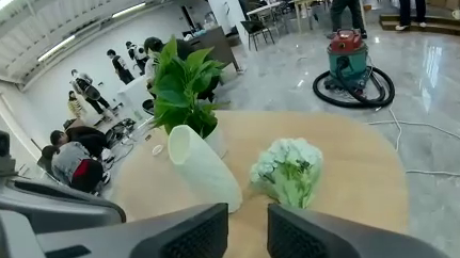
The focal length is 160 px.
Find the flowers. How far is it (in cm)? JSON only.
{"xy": [288, 166], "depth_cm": 26.0}
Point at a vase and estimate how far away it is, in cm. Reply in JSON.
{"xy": [203, 166], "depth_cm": 23.2}
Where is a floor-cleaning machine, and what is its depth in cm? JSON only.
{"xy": [348, 74], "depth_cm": 109.7}
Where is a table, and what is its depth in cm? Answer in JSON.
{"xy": [377, 174], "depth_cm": 26.2}
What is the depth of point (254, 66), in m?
2.435
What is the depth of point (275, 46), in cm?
296.8
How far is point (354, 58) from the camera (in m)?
1.004
